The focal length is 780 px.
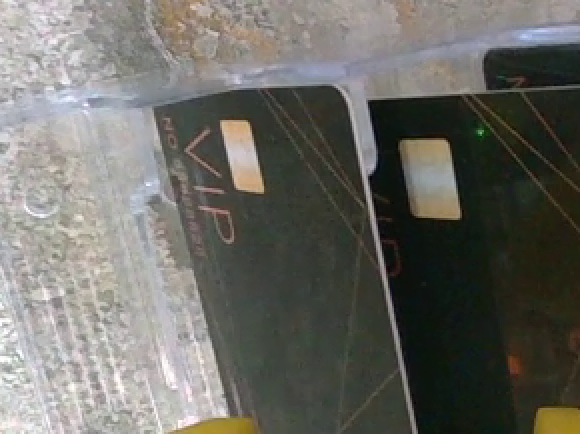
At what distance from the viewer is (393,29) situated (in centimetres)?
16.9

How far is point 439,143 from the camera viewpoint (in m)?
0.099

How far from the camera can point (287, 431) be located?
0.133m

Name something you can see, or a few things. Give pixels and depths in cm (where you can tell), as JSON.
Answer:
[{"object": "credit cards", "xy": [517, 315], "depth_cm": 9.9}, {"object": "clear plastic tray", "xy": [69, 255]}]

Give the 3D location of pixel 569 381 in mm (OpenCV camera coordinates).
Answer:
(35, 21, 97)

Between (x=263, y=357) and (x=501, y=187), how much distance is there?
0.054 m

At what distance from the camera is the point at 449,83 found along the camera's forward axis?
102 millimetres

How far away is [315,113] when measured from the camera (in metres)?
0.098

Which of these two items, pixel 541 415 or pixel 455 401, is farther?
pixel 455 401

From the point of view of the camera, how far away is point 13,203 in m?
0.158

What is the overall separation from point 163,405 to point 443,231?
9.2cm

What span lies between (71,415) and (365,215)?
9.9 centimetres

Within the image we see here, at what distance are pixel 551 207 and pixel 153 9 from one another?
97 mm

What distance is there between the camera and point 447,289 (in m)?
0.107

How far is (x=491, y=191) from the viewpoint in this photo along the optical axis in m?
0.096

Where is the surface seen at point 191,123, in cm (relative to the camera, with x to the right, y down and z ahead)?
(-1.5, -1.5, 12.5)

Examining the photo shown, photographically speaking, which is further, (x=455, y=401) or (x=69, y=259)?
(x=69, y=259)
